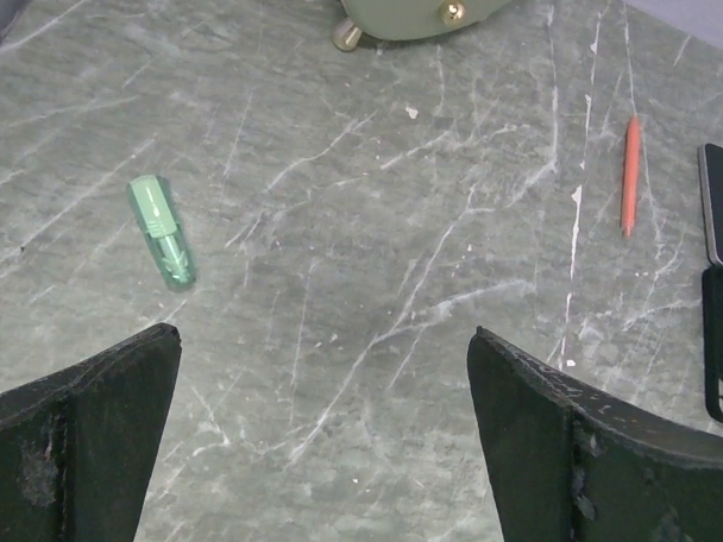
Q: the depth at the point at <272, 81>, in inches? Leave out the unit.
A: 17.3
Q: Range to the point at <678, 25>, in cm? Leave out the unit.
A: 62.2
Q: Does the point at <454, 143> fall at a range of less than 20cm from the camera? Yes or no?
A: no
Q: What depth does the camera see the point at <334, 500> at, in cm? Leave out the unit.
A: 35.1
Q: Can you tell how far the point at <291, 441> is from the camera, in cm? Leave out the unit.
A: 35.4
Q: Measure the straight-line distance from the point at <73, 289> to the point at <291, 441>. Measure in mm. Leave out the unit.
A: 183
